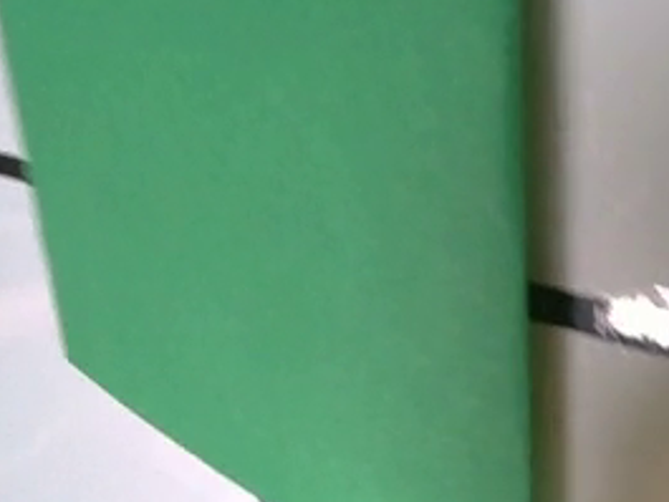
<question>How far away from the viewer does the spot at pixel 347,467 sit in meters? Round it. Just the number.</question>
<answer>0.12</answer>
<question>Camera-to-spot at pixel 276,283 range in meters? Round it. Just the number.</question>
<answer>0.12</answer>
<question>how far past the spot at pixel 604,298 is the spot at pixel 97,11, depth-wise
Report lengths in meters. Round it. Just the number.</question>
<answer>0.04</answer>
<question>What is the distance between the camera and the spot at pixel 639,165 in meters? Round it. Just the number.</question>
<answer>0.08</answer>
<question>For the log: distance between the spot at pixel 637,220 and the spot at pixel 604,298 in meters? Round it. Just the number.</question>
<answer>0.01</answer>
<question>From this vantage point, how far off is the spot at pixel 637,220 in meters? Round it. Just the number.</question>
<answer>0.08</answer>
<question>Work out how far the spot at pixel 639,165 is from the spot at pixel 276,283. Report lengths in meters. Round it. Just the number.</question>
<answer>0.05</answer>
